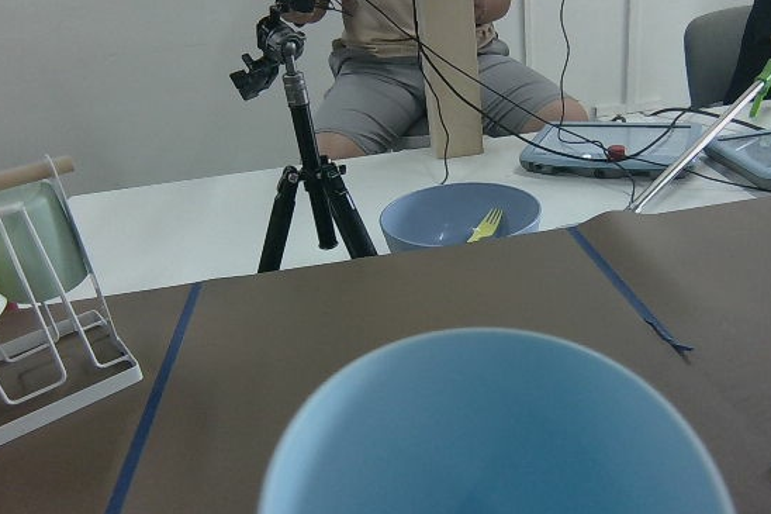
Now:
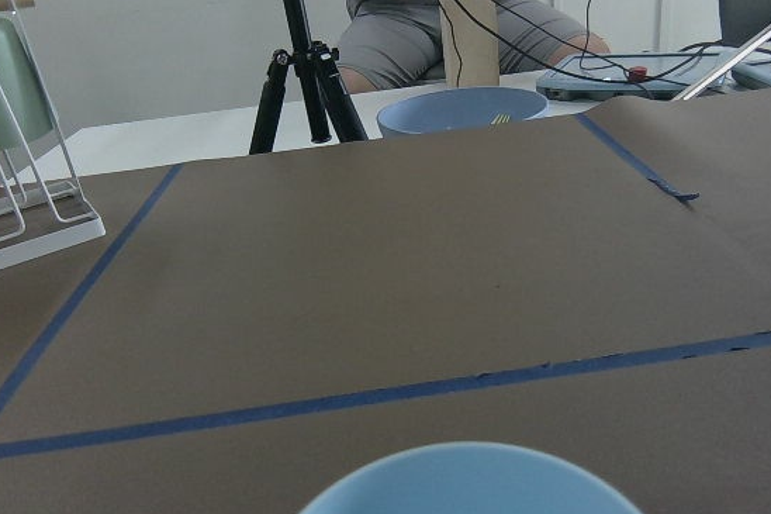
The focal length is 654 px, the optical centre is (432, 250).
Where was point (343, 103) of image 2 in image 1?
[352, 217]
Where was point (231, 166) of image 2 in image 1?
[250, 288]
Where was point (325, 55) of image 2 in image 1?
[332, 173]
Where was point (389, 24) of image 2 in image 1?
[372, 84]
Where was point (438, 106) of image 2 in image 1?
[435, 201]
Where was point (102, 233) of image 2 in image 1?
[140, 377]
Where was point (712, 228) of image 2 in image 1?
[707, 386]
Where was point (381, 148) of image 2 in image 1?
[391, 269]
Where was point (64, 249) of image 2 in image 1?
[104, 399]
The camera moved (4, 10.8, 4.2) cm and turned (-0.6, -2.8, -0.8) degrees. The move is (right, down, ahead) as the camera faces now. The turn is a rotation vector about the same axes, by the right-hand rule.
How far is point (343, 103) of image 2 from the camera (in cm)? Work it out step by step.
In image 1: (352, 217)
Lens distortion: small
Without the rotation = (352, 217) rotated by (0.6, 2.8, 0.8) degrees = (385, 209)
Disparity in y = 209 − 103 = 106 px
Pixels from centre = 209 − 250 = -41 px
Depth = (focal length × move down − pixels from centre × move ahead) ÷ disparity = (654 × 10.8 − (-41) × 4.2) ÷ 106 = (7063.2 − (-172.2)) ÷ 106 = 7235.4 ÷ 106 = 68.3 cm
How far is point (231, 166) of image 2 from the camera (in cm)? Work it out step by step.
In image 1: (250, 288)
Lens distortion: small
Without the rotation = (250, 288) rotated by (0.6, 2.8, 0.8) degrees = (284, 278)
Disparity in y = 278 − 166 = 112 px
Pixels from centre = 278 − 250 = 28 px
Depth = (focal length × move down − pixels from centre × move ahead) ÷ disparity = (654 × 10.8 − 28 × 4.2) ÷ 112 = (7063.2 − 117.6) ÷ 112 = 6945.6 ÷ 112 = 62.0 cm
